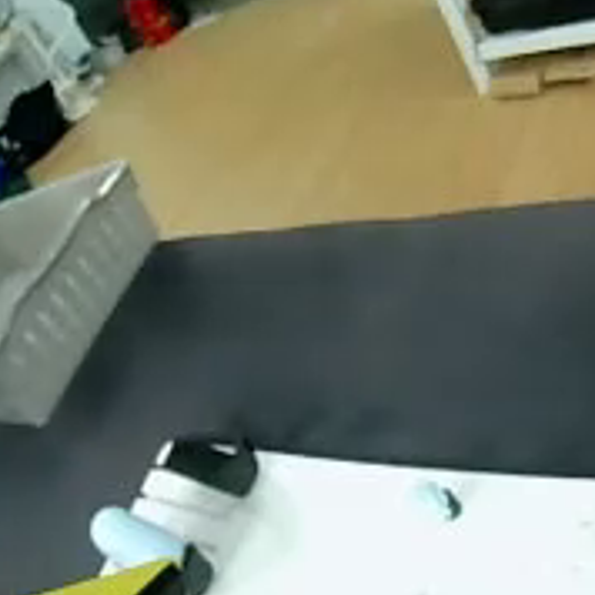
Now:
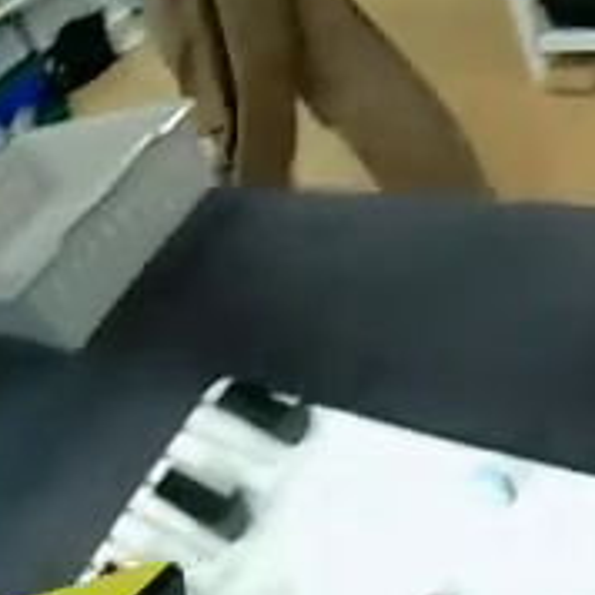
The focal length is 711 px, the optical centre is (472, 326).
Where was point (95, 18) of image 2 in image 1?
[43, 89]
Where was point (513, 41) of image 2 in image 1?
[453, 55]
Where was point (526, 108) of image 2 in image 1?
[474, 119]
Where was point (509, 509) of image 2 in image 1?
[456, 522]
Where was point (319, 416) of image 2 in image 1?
[264, 461]
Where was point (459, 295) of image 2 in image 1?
[397, 315]
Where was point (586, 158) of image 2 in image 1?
[541, 160]
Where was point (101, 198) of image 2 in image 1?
[46, 269]
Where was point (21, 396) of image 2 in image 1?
out of view
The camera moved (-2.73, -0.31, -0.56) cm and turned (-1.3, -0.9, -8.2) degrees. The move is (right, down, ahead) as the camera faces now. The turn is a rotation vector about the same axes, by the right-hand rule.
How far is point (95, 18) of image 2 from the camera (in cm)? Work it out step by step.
In image 1: (43, 89)
Lens distortion: too large to triangulate
Depth ≈ 335.5 cm
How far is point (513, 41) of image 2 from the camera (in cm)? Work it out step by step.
In image 1: (453, 55)
Lens distortion: too large to triangulate
Depth ≈ 227.5 cm
